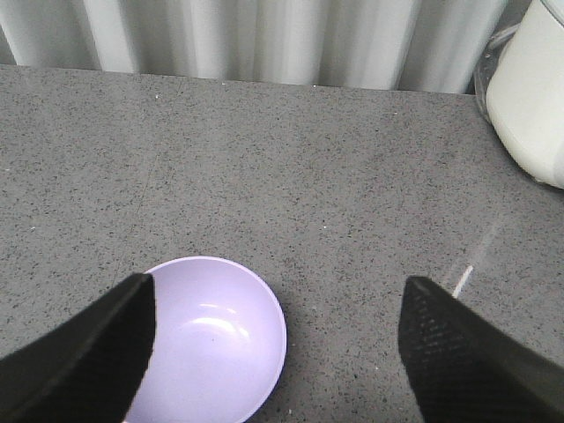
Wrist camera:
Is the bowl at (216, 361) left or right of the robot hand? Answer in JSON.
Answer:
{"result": "left"}
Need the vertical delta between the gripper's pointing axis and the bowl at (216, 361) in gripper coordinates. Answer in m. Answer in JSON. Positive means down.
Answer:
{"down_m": 0.175}
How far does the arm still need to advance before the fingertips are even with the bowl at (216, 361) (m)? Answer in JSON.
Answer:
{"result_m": 0.175}
